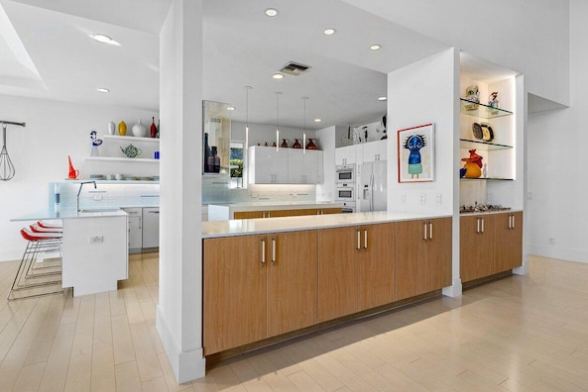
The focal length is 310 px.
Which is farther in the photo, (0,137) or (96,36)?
(0,137)

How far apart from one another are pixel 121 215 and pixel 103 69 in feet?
6.30

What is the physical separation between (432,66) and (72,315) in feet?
14.5

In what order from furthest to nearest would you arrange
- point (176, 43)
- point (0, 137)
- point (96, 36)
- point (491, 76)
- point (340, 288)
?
point (0, 137)
point (491, 76)
point (96, 36)
point (340, 288)
point (176, 43)

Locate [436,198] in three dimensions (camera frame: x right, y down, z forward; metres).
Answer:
(1.57, 0.03, 3.46)

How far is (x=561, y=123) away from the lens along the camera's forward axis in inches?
202

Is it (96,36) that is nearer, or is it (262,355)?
(262,355)

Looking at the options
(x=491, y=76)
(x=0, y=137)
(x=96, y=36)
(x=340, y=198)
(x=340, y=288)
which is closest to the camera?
(x=340, y=288)

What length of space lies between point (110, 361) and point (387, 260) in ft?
7.44

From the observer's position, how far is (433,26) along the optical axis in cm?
308

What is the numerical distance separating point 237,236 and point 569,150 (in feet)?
18.8

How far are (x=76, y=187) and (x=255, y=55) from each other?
4318 mm

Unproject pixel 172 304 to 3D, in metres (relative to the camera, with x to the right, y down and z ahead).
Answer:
(-0.84, 0.75, 2.12)

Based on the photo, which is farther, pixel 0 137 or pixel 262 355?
pixel 0 137

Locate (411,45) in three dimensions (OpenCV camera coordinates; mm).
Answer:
(1174, -1519, 3179)

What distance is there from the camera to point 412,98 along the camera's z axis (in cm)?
369

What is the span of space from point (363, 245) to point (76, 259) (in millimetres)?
3072

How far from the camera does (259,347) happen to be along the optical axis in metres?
2.26

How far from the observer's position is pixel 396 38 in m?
3.01

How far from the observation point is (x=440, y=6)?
10.2ft

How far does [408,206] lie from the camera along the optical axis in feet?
12.3

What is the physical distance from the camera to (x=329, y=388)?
5.88 feet

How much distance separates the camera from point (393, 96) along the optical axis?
3.89 m
